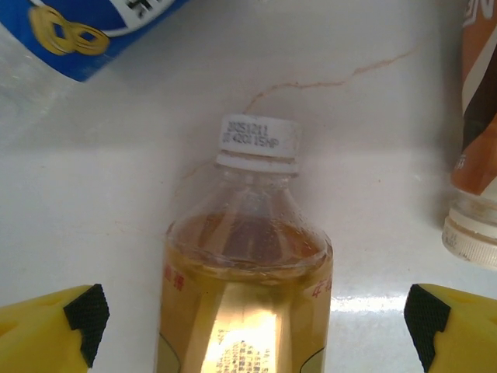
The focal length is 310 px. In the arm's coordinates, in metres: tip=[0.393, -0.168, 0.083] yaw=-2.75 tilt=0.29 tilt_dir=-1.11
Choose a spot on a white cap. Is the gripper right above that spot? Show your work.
White cap: at (261, 144)
Spot straight below the gripper: (254, 299)
Error right in the image ≈ 0.002 m
Error up in the image ≈ 0.047 m
Image right, in the arm's axes = (cos(yaw), sin(yaw)) = (cos(-2.75), sin(-2.75)) = (-0.924, -0.382)
Image up, in the arm's axes = (-sin(yaw), cos(yaw)) = (0.382, -0.924)
Move = error right × image right + error up × image up = 0.002 × (-0.924, -0.382) + 0.047 × (0.382, -0.924) = (0.016, -0.044) m
Goal = tip + move = (0.393, -0.168) + (0.016, -0.044) = (0.409, -0.212) m
Length of the move = √(0.016² + (-0.044)²) = 0.047 m
Lined up (within 0.02 m)? 0.047 ≥ 0.02, so no
